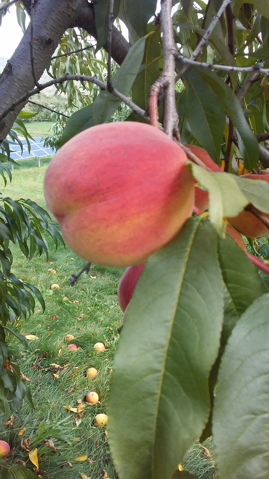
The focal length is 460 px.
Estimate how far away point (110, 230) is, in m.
0.253
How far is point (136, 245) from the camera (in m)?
0.256
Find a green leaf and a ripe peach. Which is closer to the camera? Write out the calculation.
Green leaf: pixel (235, 118), depth ≈ 35.9 cm
Ripe peach: pixel (120, 192), depth ≈ 25.3 cm
Depths: 25.3 < 35.9
Answer: ripe peach
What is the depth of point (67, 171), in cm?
26.0
